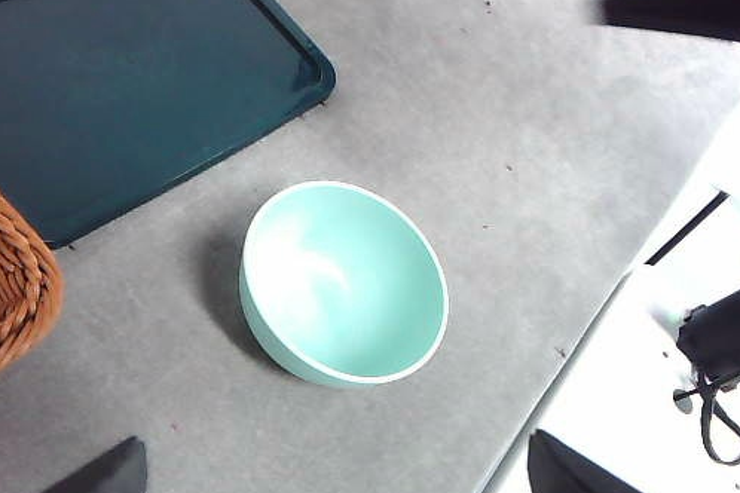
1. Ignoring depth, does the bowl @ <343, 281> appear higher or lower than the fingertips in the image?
In the image, the bowl @ <343, 281> appears higher than the fingertips.
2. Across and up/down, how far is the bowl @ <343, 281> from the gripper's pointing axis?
Shift 2mm right and 74mm down.
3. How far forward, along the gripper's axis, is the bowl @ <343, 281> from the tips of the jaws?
Around 299mm forward.
